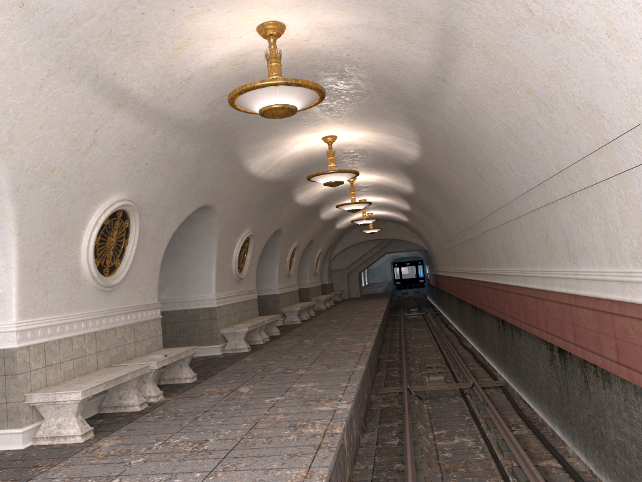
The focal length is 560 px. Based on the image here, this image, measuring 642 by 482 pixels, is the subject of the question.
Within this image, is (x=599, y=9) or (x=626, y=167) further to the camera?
(x=626, y=167)

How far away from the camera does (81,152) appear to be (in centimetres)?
589

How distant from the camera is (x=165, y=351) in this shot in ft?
27.1

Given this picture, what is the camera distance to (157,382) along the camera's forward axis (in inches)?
331

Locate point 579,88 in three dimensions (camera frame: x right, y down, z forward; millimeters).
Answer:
(1888, -1110, 4060)

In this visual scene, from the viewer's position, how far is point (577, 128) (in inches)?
177

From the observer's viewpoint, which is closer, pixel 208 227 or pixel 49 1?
pixel 49 1

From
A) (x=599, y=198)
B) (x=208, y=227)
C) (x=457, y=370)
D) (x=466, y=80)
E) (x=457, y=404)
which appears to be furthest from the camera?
(x=457, y=370)

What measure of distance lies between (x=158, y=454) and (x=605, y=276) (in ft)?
13.8

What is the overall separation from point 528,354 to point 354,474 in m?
3.78

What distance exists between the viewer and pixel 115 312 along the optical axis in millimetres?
7366

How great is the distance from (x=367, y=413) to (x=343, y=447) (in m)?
4.80

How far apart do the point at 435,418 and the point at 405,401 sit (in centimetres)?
60

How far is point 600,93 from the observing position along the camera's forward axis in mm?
3833

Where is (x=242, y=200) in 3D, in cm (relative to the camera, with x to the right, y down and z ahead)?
(-161, -84, 1149)

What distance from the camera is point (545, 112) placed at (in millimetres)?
4862

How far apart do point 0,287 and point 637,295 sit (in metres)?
5.75

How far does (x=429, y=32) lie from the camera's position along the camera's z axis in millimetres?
5231

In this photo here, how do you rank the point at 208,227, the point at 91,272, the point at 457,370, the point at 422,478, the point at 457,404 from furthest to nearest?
the point at 457,370 → the point at 208,227 → the point at 457,404 → the point at 91,272 → the point at 422,478

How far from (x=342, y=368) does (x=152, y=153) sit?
4110mm

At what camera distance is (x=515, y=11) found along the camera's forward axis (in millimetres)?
3993

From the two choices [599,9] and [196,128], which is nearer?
[599,9]

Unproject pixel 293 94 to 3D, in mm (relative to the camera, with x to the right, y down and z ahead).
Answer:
(-273, -1435, 5449)
